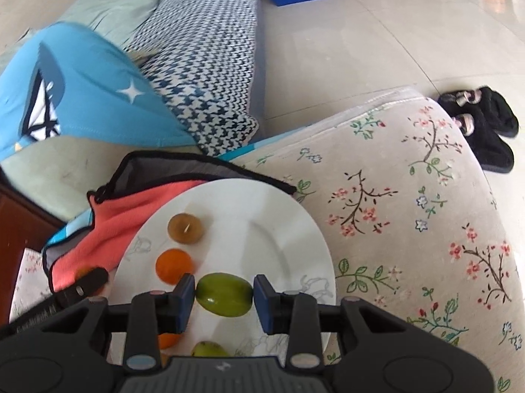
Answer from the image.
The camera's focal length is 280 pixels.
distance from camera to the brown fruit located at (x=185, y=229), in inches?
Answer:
8.7 inches.
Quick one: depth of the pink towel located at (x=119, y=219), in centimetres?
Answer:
28.1 centimetres.
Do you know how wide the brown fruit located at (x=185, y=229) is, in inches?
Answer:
1.2 inches.
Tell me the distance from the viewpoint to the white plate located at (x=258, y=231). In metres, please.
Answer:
0.208 metres.
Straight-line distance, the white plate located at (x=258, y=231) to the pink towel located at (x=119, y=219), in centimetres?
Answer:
15.5 centimetres.
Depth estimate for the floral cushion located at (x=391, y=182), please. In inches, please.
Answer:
7.1 inches.
